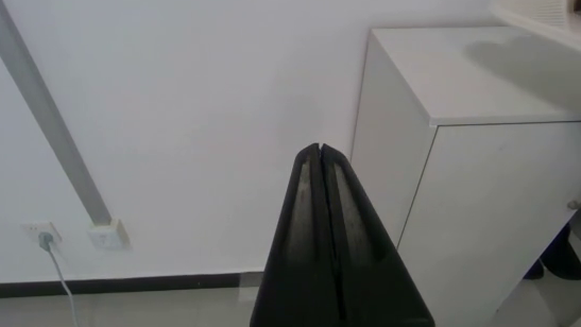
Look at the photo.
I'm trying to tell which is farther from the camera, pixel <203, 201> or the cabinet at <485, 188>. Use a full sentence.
In terms of distance to the camera, between pixel <203, 201> and the cabinet at <485, 188> the larger belongs to pixel <203, 201>.
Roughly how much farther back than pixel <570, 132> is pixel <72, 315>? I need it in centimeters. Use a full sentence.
Taking pixel <570, 132> as the reference, pixel <72, 315> is farther away by 50.4 cm.
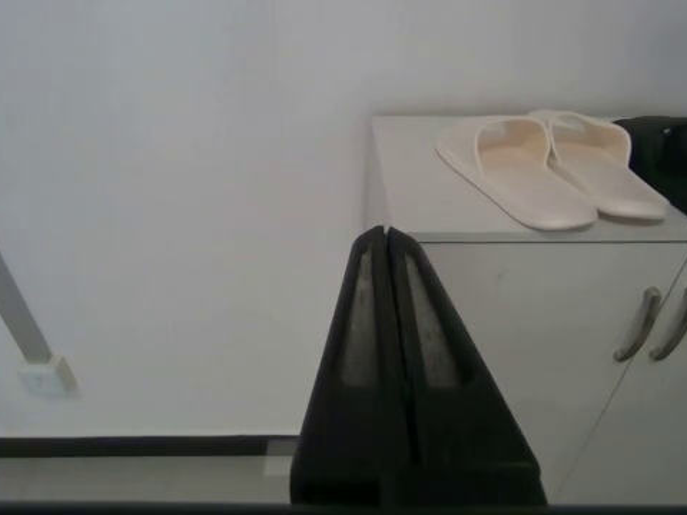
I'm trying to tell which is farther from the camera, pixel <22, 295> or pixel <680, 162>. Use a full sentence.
In terms of distance to the camera, between pixel <22, 295> and pixel <680, 162> the larger belongs to pixel <22, 295>.
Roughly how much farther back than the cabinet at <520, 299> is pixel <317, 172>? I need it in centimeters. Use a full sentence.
Taking the cabinet at <520, 299> as the reference, pixel <317, 172> is farther away by 20.9 cm.
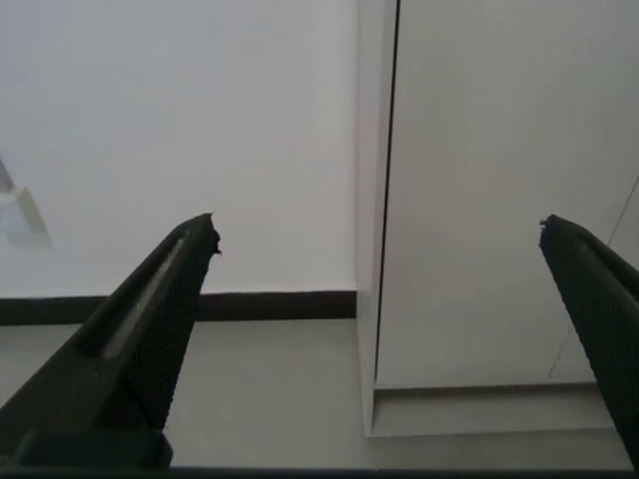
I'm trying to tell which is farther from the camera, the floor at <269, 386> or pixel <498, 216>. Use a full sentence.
In terms of distance to the camera, between the floor at <269, 386> and pixel <498, 216> the larger belongs to the floor at <269, 386>.
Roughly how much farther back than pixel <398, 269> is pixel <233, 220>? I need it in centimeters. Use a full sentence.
Taking pixel <398, 269> as the reference, pixel <233, 220> is farther away by 25.3 cm.
